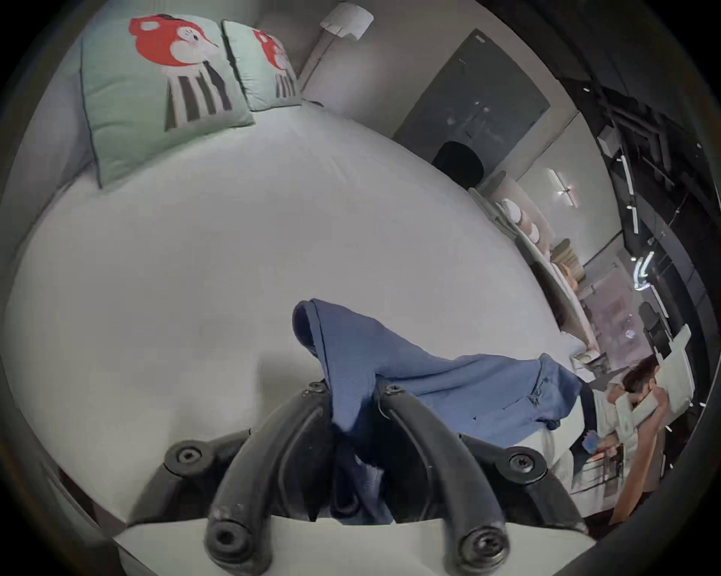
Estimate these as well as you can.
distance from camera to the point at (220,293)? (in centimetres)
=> 17.1 cm
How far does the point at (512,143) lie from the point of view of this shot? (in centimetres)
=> 201.0 cm
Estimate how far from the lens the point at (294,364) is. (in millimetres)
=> 172 mm
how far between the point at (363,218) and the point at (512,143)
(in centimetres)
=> 326.4 cm
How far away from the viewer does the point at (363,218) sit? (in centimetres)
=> 34.6 cm
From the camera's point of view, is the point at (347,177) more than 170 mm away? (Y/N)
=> Y
